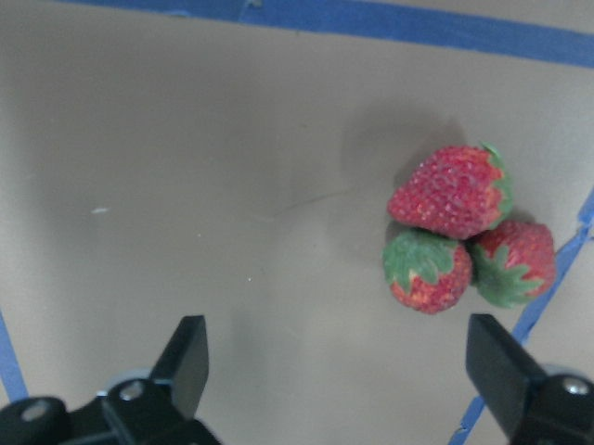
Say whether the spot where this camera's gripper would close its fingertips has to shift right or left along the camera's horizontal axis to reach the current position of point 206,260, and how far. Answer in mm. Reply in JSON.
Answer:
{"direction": "left", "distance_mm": 50}

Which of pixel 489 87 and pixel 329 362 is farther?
pixel 329 362

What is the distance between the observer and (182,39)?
0.127 metres

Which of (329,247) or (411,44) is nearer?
(411,44)

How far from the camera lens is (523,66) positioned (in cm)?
13.9

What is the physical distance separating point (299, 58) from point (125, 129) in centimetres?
6.0

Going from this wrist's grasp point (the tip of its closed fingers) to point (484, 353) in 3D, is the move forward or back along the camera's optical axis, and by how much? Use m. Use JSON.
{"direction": "back", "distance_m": 0.027}

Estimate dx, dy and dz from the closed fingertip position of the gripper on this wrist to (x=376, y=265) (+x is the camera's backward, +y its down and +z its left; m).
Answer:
(-0.021, -0.020, -0.018)

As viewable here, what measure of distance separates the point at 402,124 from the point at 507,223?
57 millimetres

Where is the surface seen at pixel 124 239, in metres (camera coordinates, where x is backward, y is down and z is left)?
(-0.164, 0.007, 0.068)

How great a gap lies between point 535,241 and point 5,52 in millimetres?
183

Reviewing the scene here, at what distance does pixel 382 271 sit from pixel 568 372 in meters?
0.130

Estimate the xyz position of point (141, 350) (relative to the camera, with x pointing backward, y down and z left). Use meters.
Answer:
(-0.198, 0.059, 0.074)

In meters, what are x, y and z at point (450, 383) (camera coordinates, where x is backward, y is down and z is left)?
(-0.228, 0.085, -0.077)

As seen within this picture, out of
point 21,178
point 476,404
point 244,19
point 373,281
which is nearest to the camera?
point 244,19

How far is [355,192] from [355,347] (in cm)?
8.5

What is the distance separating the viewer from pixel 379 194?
16.2 centimetres

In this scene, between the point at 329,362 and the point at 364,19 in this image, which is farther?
the point at 329,362

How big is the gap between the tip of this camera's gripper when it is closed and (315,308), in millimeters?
32

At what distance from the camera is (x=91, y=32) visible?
12.5 cm

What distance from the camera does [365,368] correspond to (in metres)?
0.216

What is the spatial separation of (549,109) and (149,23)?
0.432 ft

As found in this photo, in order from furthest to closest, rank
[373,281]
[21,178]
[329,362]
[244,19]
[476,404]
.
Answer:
[476,404] > [329,362] > [373,281] > [21,178] > [244,19]

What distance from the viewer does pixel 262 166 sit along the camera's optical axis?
15.1 centimetres

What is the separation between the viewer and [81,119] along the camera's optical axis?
0.138 meters

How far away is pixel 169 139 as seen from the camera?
14.4 cm

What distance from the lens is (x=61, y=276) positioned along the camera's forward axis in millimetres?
172
